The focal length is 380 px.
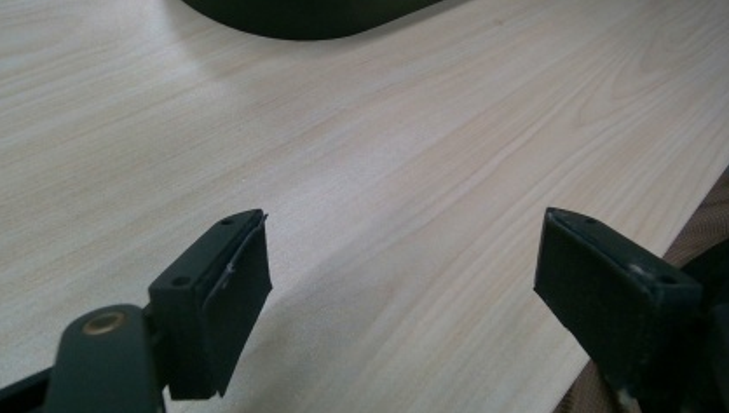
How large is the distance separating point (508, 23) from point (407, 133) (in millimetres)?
119

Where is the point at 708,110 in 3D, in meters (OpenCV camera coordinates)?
(0.214, -0.060, 0.233)

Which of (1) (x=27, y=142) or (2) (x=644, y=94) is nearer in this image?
(1) (x=27, y=142)

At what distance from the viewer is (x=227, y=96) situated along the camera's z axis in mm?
168

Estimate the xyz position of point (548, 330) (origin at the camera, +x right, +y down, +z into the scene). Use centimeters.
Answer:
(7.3, 4.9, 14.8)

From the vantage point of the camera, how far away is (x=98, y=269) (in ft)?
0.416

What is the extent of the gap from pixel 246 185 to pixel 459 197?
0.091 metres

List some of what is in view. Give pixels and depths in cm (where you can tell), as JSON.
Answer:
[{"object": "dark tray", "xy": [302, 13]}, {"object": "table", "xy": [414, 147], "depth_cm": 17.6}]

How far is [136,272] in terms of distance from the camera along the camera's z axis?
12.9 cm

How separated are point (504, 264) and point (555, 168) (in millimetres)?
63

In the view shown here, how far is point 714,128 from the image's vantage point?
8.90 inches

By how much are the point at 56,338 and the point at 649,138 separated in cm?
28.4

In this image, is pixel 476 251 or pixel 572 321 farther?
pixel 476 251

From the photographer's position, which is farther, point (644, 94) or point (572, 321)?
point (644, 94)

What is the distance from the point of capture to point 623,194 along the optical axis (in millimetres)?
188

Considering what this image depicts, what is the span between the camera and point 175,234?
137mm

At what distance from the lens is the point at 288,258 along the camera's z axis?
0.463ft

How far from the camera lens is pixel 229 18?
183 millimetres
